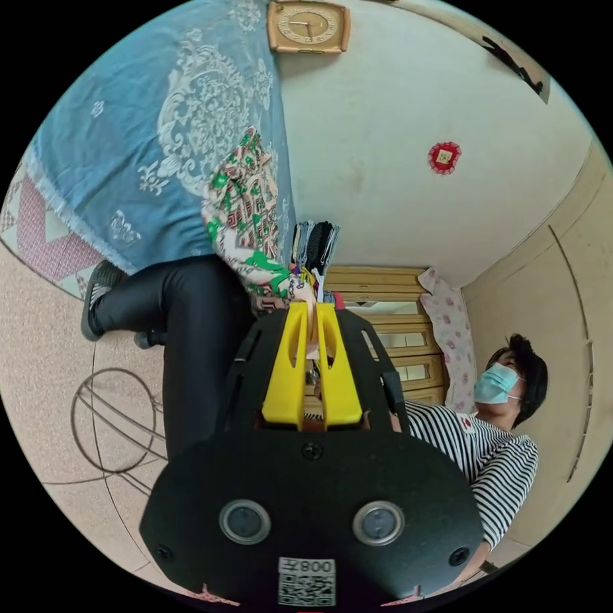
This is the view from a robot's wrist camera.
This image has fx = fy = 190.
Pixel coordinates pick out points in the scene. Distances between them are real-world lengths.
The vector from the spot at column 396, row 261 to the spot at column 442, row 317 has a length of ninety-three centimetres.
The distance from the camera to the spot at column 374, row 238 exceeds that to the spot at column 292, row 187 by fifty-three centimetres.
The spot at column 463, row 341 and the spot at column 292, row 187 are two hundred fifty-six centimetres apart.
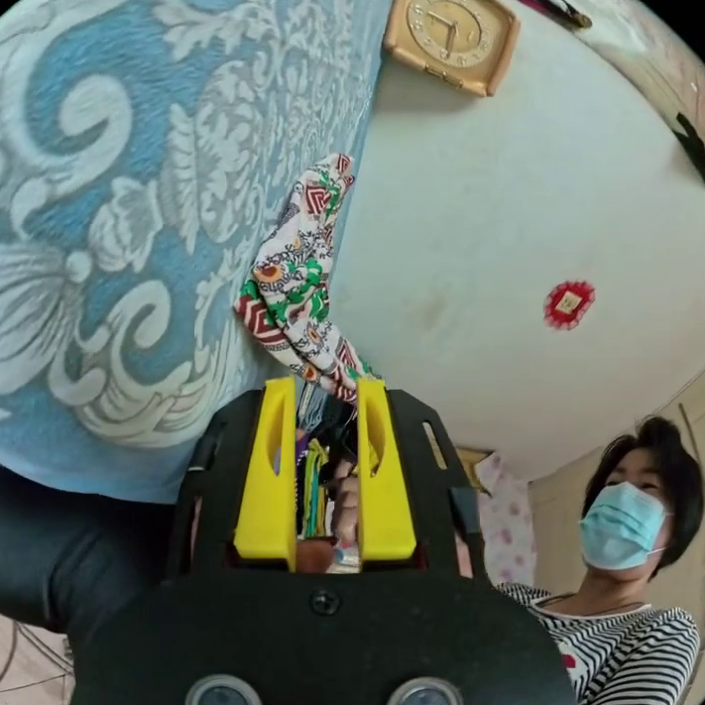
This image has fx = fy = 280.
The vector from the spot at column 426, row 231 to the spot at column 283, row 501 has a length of one hundred seventeen centimetres.
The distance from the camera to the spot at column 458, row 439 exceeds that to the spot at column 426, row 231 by one hundred fourteen centimetres.
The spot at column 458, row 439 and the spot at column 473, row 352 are one hundred three centimetres apart.
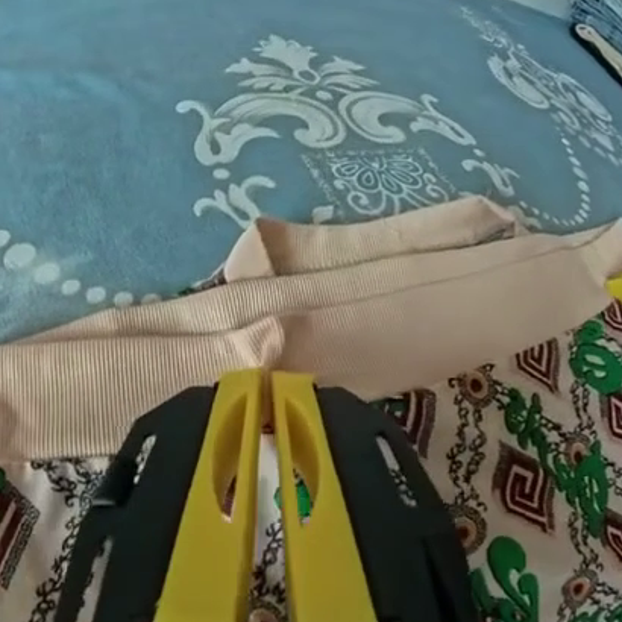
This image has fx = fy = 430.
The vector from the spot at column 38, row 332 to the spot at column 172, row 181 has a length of fourteen centimetres.
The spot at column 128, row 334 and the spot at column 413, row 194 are twenty-four centimetres apart.
